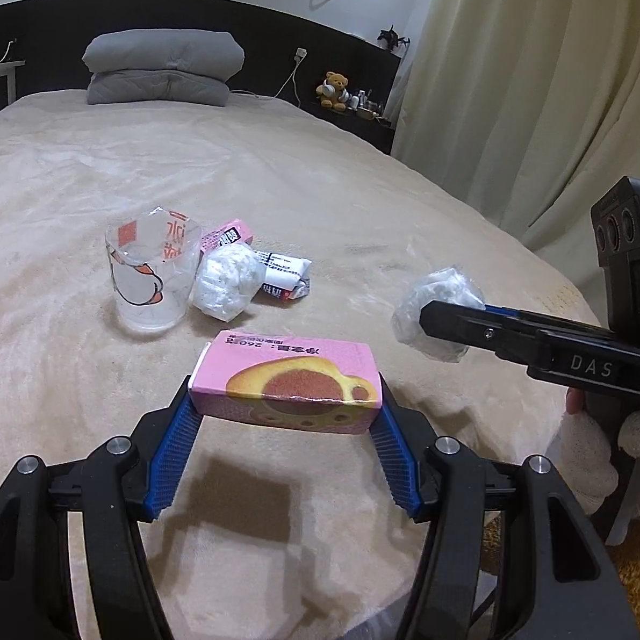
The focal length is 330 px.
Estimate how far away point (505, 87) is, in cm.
112.7
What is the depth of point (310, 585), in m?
0.14
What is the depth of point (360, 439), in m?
0.21
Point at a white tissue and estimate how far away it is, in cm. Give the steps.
Pixel: (231, 274)
Opposite edges: (203, 312), (249, 247)
Size in the image = sqrt((249 - 203)^2 + (312 - 247)^2) = 80 px
Actual size: about 6.0 cm
Distance from the camera = focal length * actual size / size in the image = 330 * 6.0 / 80 = 24.8 cm
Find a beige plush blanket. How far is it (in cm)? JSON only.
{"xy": [240, 551], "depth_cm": 14.5}
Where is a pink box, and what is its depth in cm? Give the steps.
Pixel: (252, 379)
Opposite edges: (192, 374), (381, 390)
Size in the image = sqrt((381 - 192)^2 + (390 - 374)^2) = 190 px
Actual size: about 6.1 cm
Distance from the camera = focal length * actual size / size in the image = 330 * 6.1 / 190 = 10.6 cm
